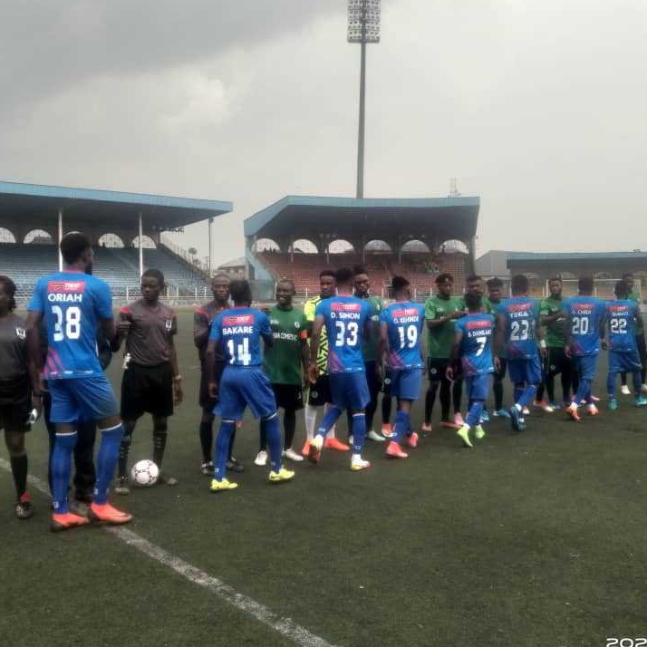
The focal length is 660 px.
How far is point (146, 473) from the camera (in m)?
5.848
